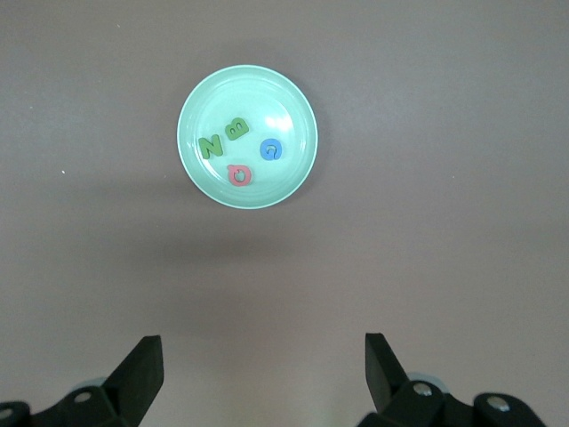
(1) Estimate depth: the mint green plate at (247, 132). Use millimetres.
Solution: ~501 millimetres
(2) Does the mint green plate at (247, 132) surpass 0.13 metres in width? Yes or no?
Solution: yes
